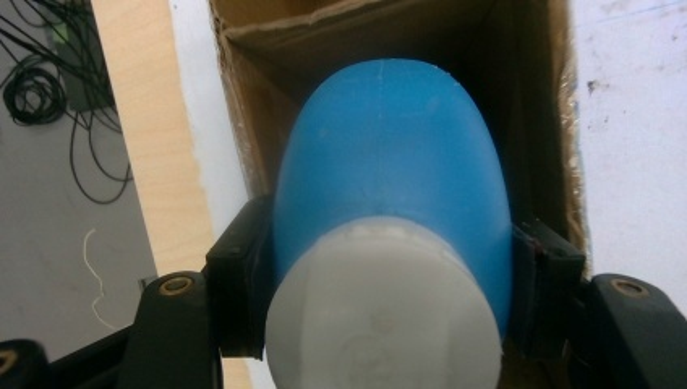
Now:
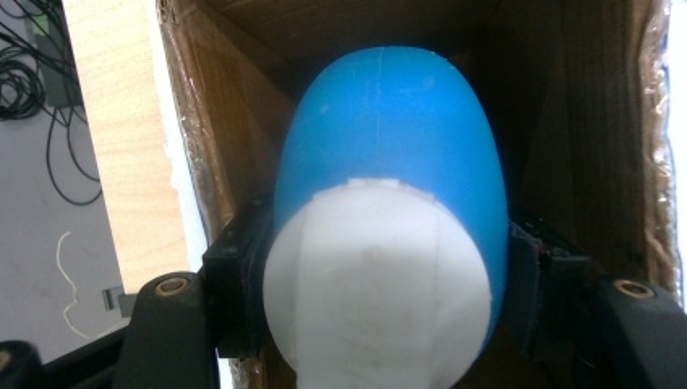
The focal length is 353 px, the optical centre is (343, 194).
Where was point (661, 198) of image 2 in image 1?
[575, 191]
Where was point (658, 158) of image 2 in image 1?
[572, 164]
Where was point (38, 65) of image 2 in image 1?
[59, 72]
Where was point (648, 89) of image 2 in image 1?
[564, 117]
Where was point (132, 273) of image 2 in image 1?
[165, 263]
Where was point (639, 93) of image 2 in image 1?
[558, 120]
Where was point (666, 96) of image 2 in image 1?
[576, 121]
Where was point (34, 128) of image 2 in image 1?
[58, 132]
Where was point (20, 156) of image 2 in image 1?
[45, 159]
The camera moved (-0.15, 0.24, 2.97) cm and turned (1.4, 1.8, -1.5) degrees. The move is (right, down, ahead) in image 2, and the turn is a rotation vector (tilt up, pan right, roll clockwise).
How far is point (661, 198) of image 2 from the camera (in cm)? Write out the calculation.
Same point in image 1: (575, 191)
Lens distortion: small
Without the rotation = (575, 191) rotated by (-1.4, -1.8, 1.5) degrees = (559, 205)
Parallax in x = 559 − 661 = -102 px
Pixels from centre = 559 − 343 = 216 px
Depth = (focal length × move right − pixels from centre × move ahead) / parallax = (353 × (-0.15) − 216 × 2.97) / (-102) = (-52.95 − 641.52) / (-102) = -694.47 / (-102) = 6.8 cm
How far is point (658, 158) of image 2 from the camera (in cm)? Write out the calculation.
Same point in image 1: (572, 164)
Lens distortion: small
Without the rotation = (572, 164) rotated by (-1.4, -1.8, 1.5) degrees = (557, 179)
Parallax in x = 557 − 658 = -101 px
Pixels from centre = 557 − 343 = 214 px
Depth = (focal length × move right − pixels from centre × move ahead) / parallax = (353 × (-0.15) − 214 × 2.97) / (-101) = (-52.95 − 635.58) / (-101) = -688.53 / (-101) = 6.8 cm
